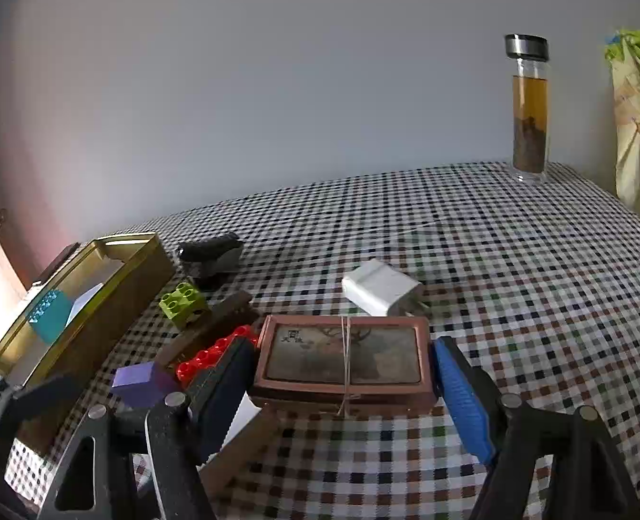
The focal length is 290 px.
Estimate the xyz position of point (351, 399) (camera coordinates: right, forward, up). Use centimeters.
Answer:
(1.1, 9.3, -4.9)

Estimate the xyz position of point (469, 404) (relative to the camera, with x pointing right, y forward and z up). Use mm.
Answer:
(42, 69, -42)

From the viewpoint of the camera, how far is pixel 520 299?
171 millimetres

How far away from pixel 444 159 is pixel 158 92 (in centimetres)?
47.0

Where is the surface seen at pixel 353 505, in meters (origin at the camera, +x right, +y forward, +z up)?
(0.013, 0.097, -0.112)

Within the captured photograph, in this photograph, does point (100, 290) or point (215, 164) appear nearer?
point (100, 290)

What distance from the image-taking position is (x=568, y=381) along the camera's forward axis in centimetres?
11.0

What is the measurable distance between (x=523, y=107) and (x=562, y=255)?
213 millimetres

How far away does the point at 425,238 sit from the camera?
0.842 ft

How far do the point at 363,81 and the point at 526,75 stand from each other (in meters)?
0.22

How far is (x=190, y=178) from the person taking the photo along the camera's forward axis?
0.45 meters

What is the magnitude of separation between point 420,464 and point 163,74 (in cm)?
54.3

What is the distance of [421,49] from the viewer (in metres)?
0.31

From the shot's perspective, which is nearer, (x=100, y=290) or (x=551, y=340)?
(x=551, y=340)

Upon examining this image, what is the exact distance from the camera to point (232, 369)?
89 mm

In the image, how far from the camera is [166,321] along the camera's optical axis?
23.8cm

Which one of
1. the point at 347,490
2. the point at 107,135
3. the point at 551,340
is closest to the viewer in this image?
the point at 347,490

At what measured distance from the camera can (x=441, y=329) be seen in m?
0.17

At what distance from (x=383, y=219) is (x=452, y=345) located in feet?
0.73

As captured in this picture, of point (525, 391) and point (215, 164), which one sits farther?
point (215, 164)

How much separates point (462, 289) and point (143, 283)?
29.4 cm

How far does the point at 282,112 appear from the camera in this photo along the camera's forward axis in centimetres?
38.8

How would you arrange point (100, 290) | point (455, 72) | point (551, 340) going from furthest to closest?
1. point (455, 72)
2. point (100, 290)
3. point (551, 340)
